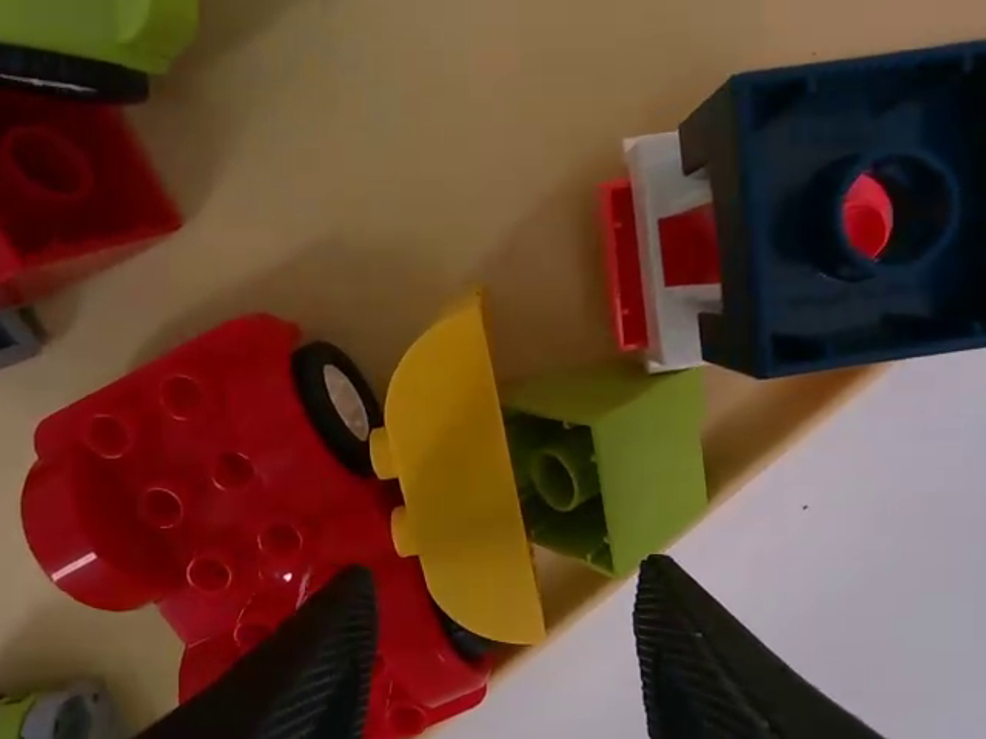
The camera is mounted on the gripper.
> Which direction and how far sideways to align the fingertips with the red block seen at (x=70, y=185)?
Left by 3.1 in.
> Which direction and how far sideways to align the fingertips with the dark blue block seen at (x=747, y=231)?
Right by 1.0 in.
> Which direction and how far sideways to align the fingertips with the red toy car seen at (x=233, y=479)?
Left by 2.0 in.
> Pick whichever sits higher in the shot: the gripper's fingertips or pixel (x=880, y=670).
The gripper's fingertips.
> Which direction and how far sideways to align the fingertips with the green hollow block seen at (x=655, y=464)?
Right by 1.1 in.
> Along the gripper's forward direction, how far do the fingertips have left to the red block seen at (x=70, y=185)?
Around 1.6 in.
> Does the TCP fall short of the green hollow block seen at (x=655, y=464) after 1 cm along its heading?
Yes.
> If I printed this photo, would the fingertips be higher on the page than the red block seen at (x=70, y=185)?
No.
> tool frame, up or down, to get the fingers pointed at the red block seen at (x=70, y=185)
Up.
